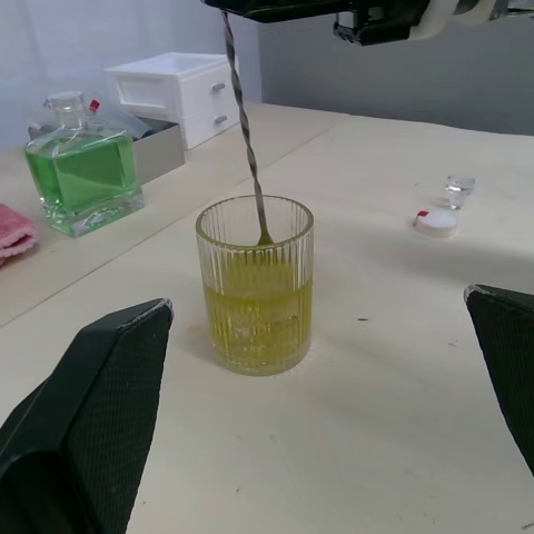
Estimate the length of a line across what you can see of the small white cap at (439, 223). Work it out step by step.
Actual size ≈ 3.9 cm
Edge pixels: (414, 223), (456, 223)
Size in pixels = 456 − 414 = 42 px
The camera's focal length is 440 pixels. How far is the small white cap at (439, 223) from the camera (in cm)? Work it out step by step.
Depth = focal length × actual size / size in pixels = 440 × 3.9 / 42 = 40.9 cm
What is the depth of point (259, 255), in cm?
23.5
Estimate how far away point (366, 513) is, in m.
0.200
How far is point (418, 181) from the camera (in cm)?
51.6
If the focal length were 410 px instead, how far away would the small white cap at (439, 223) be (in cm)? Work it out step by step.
Depth = focal length × actual size / size in pixels = 410 × 3.9 / 42 = 38.1 cm
